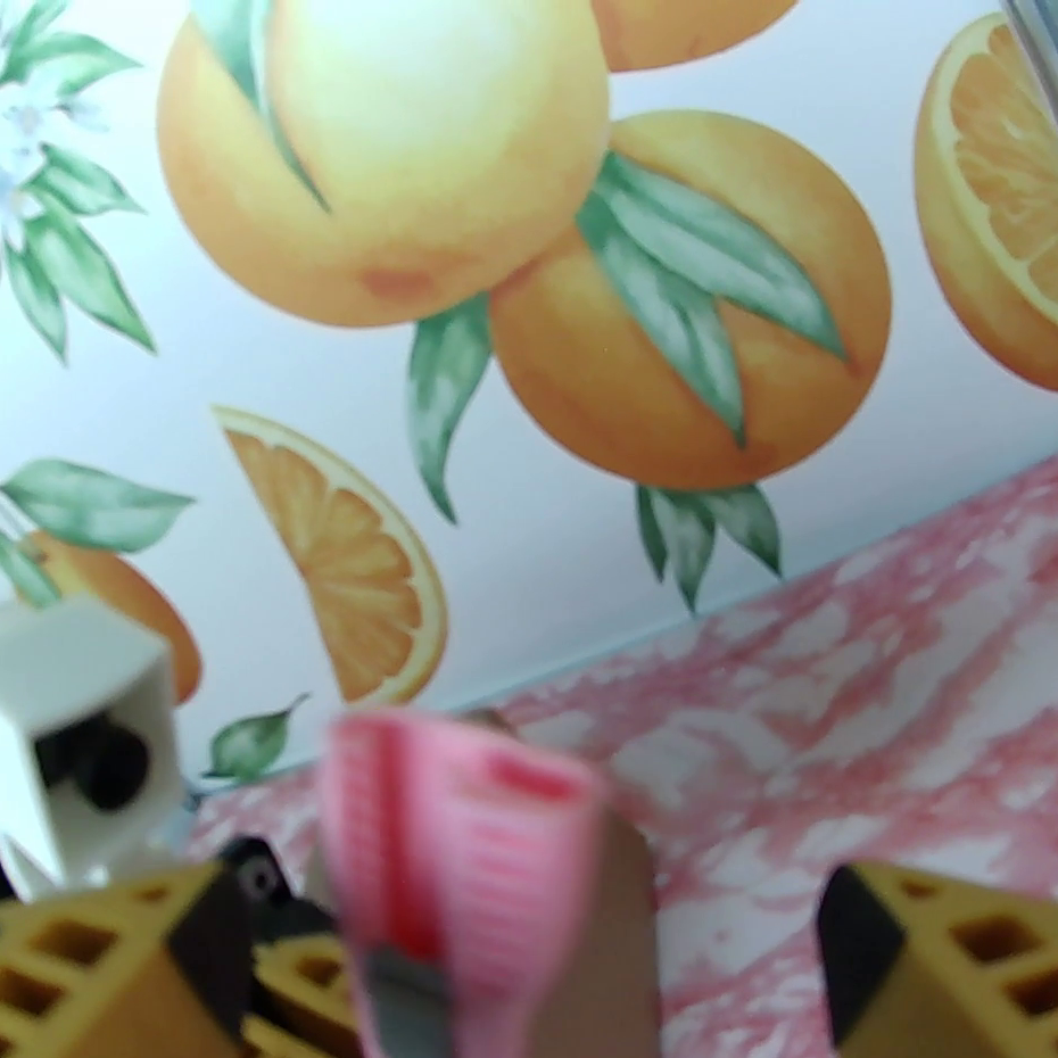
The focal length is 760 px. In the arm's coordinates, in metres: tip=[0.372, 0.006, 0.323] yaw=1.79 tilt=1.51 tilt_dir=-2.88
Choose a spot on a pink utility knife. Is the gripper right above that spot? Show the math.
Pink utility knife: at (461, 835)
Spot straight below the gripper: (552, 922)
Gap right in the image ≈ 0.002 m
Gap up in the image ≈ 0.001 m
Image right, in the arm's axes = (cos(yaw), sin(yaw)) = (cos(1.79), sin(1.79)) = (-0.217, 0.976)
Image up, in the arm's axes = (-sin(yaw), cos(yaw)) = (-0.976, -0.217)
Move = gap right · image right + gap up · image up = 0.002 · (-0.217, 0.976) + 0.001 · (-0.976, -0.217) = (-0.001, 0.002) m
Goal = tip + move = (0.372, 0.006) + (-0.001, 0.002) = (0.371, 0.008) m
Length of the move = √((-0.001)² + 0.002²) = 0.002 m
Lined up (within 0.02 m)? 0.002 < 0.02, so yes
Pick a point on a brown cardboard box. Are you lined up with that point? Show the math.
Brown cardboard box: at (597, 1033)
Spot straight below the gripper: (552, 922)
Gap right in the image ≈ -0.134 m (measured parallel to the ground, though from here the point appears right of the landing spot)
Gap up in the image ≈ 0.090 m (measured parallel to the ground, though from here the point appears below the landing spot)
Image right, in the arm's axes = (cos(yaw), sin(yaw)) = (cos(1.79), sin(1.79)) = (-0.217, 0.976)
Image up, in the arm's axes = (-sin(yaw), cos(yaw)) = (-0.976, -0.217)
Move = gap right · image right + gap up · image up = -0.134 · (-0.217, 0.976) + 0.090 · (-0.976, -0.217) = (-0.059, -0.150) m
Goal = tip + move = (0.372, 0.006) + (-0.059, -0.150) = (0.313, -0.144) m
Length of the move = √((-0.059)² + (-0.150)²) = 0.161 m
Lined up (within 0.02 m)? 0.161 ≥ 0.02, so no
